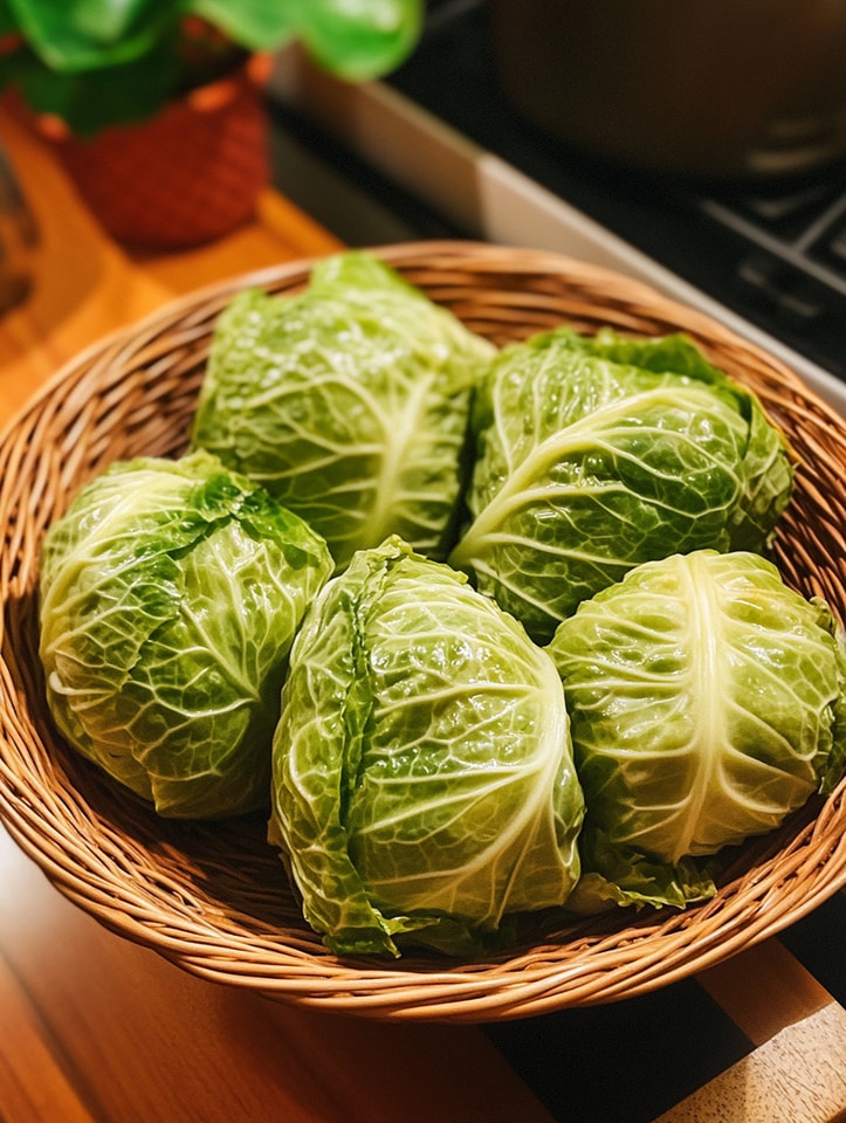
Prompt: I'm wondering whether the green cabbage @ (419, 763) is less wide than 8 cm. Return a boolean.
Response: false

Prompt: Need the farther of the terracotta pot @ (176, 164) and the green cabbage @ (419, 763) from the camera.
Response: the terracotta pot

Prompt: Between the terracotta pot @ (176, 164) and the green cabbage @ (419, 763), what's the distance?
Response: roughly 44.3 cm

